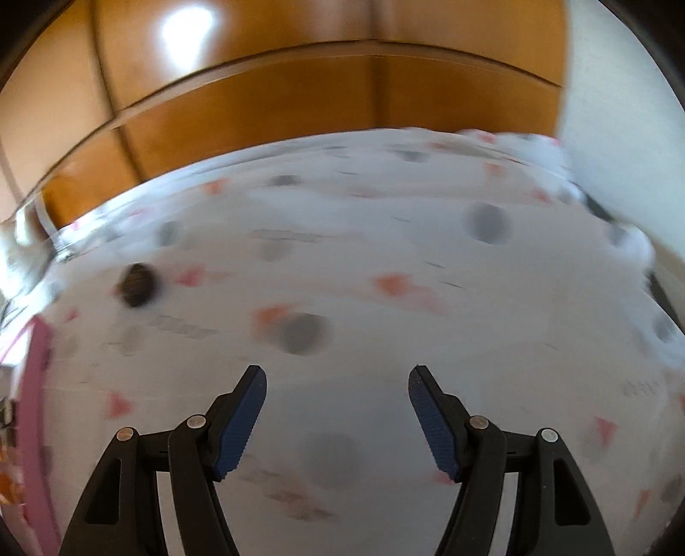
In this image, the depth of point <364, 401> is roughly 0.13 meters.
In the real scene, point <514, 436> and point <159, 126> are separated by 0.48 meters, point to point.
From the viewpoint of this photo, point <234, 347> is 0.16 meters away.
